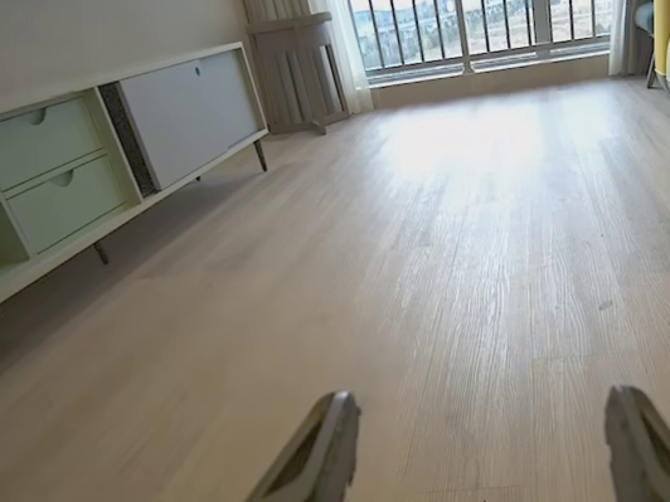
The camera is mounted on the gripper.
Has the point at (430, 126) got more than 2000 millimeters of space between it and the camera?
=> Yes.
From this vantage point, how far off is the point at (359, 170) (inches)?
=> 94.1 inches.
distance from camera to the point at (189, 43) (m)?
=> 2.921 meters.
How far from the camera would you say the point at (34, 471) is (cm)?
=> 110.0 centimeters.
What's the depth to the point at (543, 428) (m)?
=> 0.826 meters.
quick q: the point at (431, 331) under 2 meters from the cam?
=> Yes.
